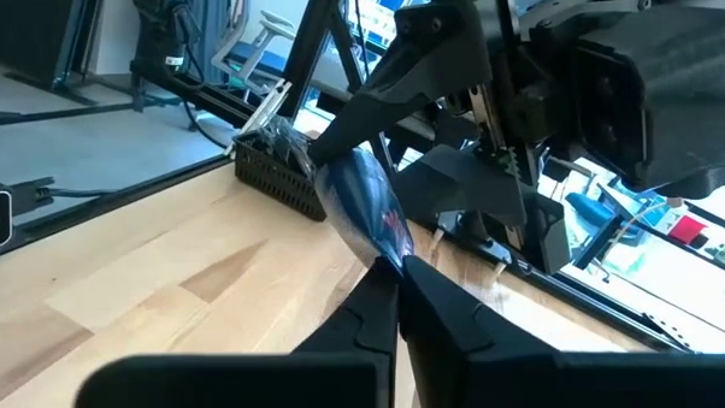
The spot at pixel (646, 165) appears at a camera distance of 12.5 cm.
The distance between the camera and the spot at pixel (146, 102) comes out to 262.7 cm.
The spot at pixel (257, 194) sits 49.3 cm from the camera.
